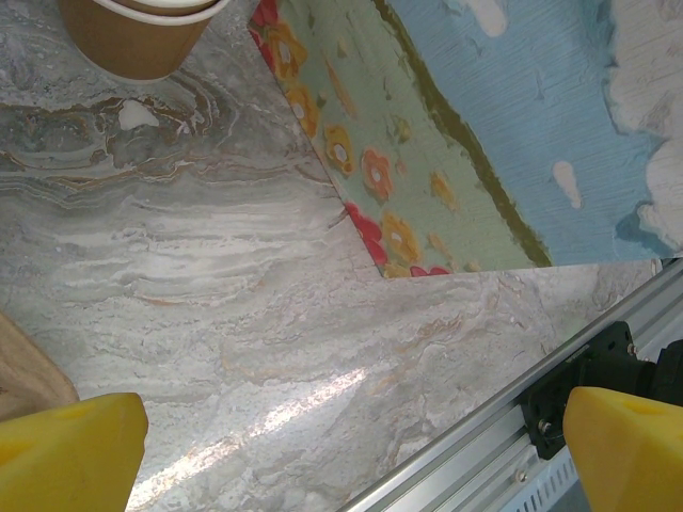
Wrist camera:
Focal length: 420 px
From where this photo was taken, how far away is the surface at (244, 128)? 285 mm
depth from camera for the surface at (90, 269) 232 mm
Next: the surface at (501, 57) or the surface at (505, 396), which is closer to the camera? the surface at (501, 57)
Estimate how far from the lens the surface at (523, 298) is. 414 mm
